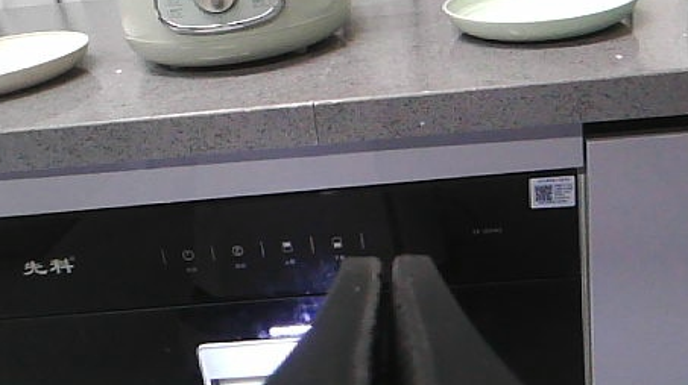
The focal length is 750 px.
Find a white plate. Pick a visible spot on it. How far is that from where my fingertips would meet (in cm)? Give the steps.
Where the fingertips would meet: pixel (387, 314), depth: about 12.0 cm
White plate: pixel (518, 8), depth: about 83.6 cm
Ahead = object depth - fingertip depth = 83.6 - 12.0 = 71.6 cm
Right of the fingertips: about 14.6 cm
Down from the fingertips: about -16.3 cm
Total distance = sqrt(ahead^2 + right^2 + down^2) = sqrt(71.6^2 + 14.6^2 + (-16.3)^2) = 74.9 cm
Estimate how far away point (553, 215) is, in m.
0.677
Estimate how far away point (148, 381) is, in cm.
76.6
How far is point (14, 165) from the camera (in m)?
0.671
